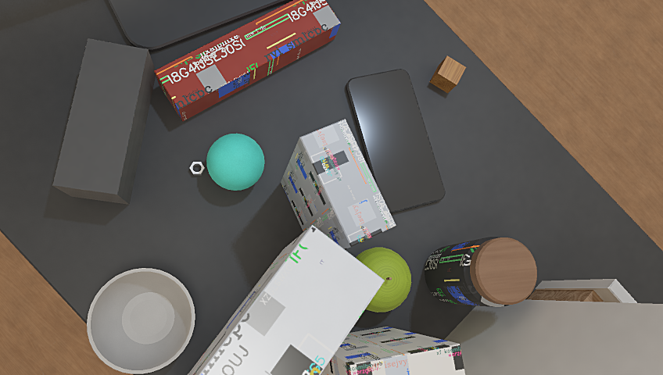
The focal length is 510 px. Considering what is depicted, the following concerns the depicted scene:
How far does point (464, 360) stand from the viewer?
0.467m

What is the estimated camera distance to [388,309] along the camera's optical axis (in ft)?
1.632

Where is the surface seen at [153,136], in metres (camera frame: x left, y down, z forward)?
(0.183, -0.053, 0.530)

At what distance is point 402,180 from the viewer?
56.1cm

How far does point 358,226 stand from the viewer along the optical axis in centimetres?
37.9

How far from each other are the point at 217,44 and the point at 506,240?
0.336 meters

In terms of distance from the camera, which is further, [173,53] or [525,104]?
[525,104]

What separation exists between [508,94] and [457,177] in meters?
0.127

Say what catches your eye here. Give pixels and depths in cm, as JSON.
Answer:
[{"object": "box", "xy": [246, 55], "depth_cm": 52.4}, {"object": "bowl", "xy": [141, 320], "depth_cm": 49.0}, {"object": "ball", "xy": [235, 162], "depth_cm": 48.4}, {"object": "phone", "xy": [395, 139], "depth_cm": 56.9}]

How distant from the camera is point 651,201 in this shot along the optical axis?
64.04 inches

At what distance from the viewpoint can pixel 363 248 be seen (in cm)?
54.7

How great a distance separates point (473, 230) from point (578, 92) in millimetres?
1305

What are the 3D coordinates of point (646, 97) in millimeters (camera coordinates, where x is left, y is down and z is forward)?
(-1040, -299, 1701)

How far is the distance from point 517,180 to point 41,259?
509 mm

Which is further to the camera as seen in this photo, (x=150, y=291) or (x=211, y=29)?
(x=211, y=29)

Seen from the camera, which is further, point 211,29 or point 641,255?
point 641,255

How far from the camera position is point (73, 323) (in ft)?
4.133

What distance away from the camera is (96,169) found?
0.460 meters
